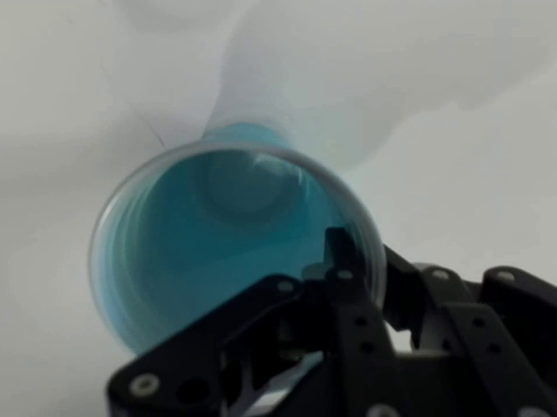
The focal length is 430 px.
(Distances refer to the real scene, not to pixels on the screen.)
Q1. Say how far the point at (227, 260) is from the point at (387, 98).
A1. Around 5.1 inches

Q2. which one closer to camera, the point at (380, 389) or the point at (387, 98)?
A2. The point at (380, 389)

Q3. Less than 6 inches from the camera: is that where the point at (265, 94) is? True or false?
A3. False

Q4. Need the closer of the point at (532, 252) and the point at (227, 260) to the camera.
A4. The point at (227, 260)

Q5. What is the true 3D distance from the point at (484, 190) to the point at (6, 378)?
A5. Around 13.0 inches

Q6. Along the viewing direction, how far away is the point at (6, 378)?
A6. Around 10.9 inches

Q7. Please tell me the depth of the point at (484, 190) as seen from the camera.
A7. Around 10.5 inches

